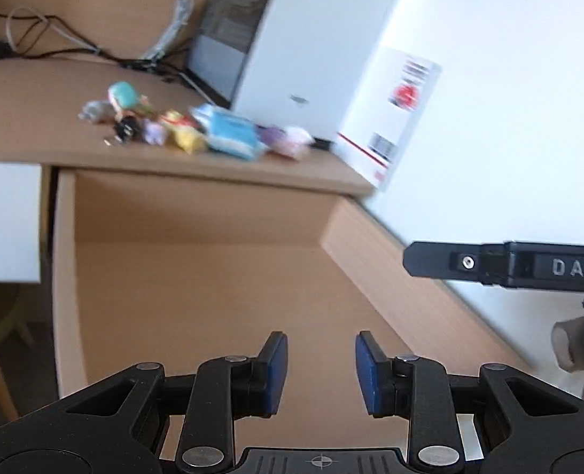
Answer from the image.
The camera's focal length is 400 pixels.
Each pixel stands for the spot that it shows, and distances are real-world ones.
<question>Work out how far the spot at pixel <237, 370> is from the spot at pixel <160, 239>.</question>
<answer>Approximately 17.2 inches.</answer>
<question>Find the distance between the spot at pixel <373, 204> and the camera.</question>
<answer>Approximately 26.6 inches.</answer>
<question>What depth would a depth sensor at the camera report for the spot at pixel <160, 239>?</question>
<answer>Approximately 19.9 inches.</answer>
<question>I'm trying to tell which is farther from the camera, the spot at pixel <382, 141> or the spot at pixel <96, 451>.</question>
<answer>The spot at pixel <382, 141>.</answer>
<question>How far back from the lens is the spot at pixel <237, 370>?</question>
<answer>Approximately 3.9 inches.</answer>
<question>At what distance from the camera does the spot at pixel <110, 159> appear?</question>
<answer>Approximately 16.0 inches.</answer>
<question>how far away is the spot at pixel <96, 451> from the spot at pixel <171, 132></question>
<answer>Approximately 19.0 inches.</answer>
<question>Based on this photo, what's the distance between the spot at pixel <382, 141> and the spot at pixel <110, 159>?</question>
<answer>Approximately 17.6 inches.</answer>
